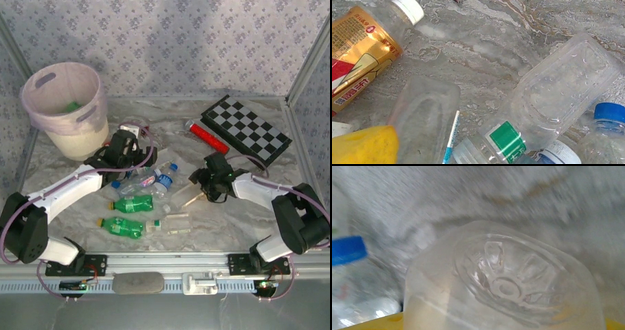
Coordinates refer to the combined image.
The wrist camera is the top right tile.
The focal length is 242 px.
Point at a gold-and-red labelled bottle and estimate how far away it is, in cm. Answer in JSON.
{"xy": [351, 54], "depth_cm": 18.8}
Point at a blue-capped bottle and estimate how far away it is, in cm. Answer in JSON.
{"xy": [609, 142], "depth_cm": 20.3}
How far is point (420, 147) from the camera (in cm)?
17.3
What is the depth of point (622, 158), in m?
0.195
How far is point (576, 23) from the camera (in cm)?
30.2
